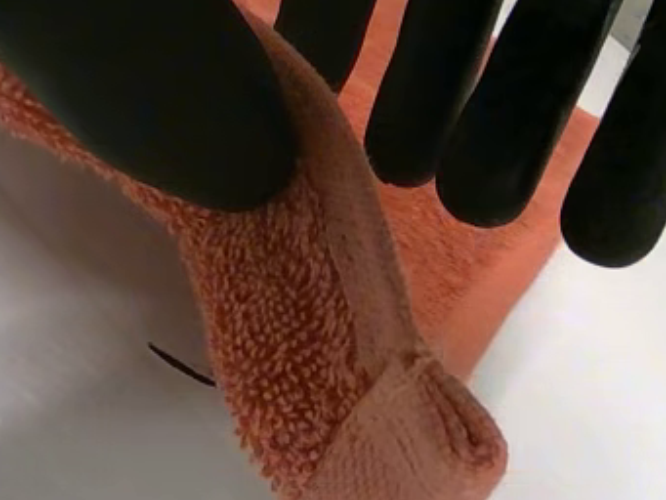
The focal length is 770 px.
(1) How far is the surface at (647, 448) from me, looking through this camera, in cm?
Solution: The depth is 24.6 cm.
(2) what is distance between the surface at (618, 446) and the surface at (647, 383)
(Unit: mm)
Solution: Roughly 41 mm in a straight line.
